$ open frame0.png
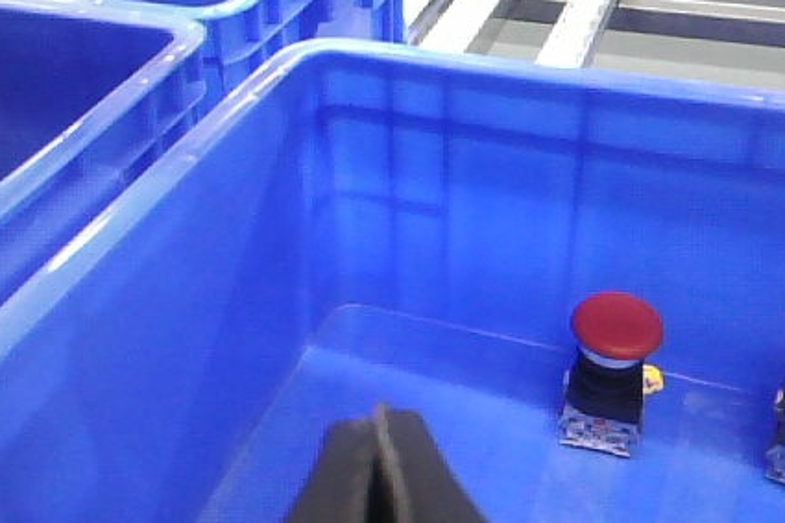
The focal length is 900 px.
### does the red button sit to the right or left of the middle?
right

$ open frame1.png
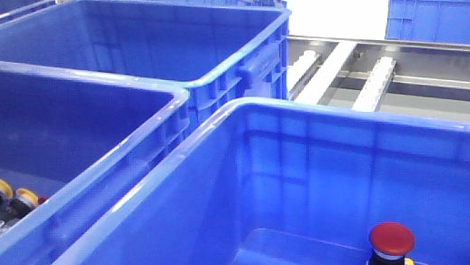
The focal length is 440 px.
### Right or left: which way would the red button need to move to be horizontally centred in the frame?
left

